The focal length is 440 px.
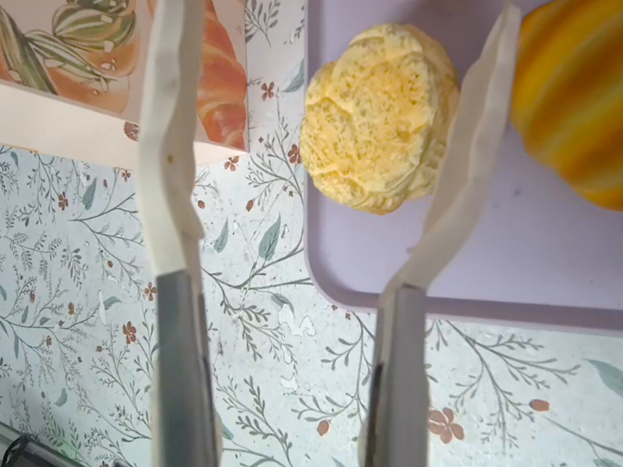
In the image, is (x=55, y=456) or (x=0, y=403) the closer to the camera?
(x=55, y=456)

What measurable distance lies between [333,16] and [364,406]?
225mm

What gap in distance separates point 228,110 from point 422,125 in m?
0.154

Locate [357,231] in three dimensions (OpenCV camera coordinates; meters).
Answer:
(0.027, -0.001, 0.264)

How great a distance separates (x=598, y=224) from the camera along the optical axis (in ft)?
0.654

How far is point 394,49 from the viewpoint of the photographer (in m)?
0.199

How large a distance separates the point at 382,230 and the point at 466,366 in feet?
0.269

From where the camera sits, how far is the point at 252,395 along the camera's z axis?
307mm

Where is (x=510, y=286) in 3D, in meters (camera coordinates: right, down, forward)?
(0.097, 0.025, 0.218)

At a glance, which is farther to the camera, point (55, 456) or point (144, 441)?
point (55, 456)

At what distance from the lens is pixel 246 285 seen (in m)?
0.312

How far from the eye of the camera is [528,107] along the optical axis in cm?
18.3

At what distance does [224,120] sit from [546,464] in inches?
10.18

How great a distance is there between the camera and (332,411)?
271 millimetres

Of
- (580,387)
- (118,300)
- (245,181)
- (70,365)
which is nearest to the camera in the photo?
(580,387)

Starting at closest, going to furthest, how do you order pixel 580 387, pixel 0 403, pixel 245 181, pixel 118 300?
1. pixel 580 387
2. pixel 245 181
3. pixel 118 300
4. pixel 0 403

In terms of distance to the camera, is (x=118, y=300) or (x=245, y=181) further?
(x=118, y=300)

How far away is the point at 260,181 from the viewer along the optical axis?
309mm

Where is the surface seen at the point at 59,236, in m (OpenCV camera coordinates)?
(-0.265, 0.003, 0.450)

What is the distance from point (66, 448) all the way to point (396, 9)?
0.480 meters

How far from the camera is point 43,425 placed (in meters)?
0.460

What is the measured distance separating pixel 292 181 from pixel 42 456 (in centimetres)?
40.8

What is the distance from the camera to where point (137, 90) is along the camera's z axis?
235mm
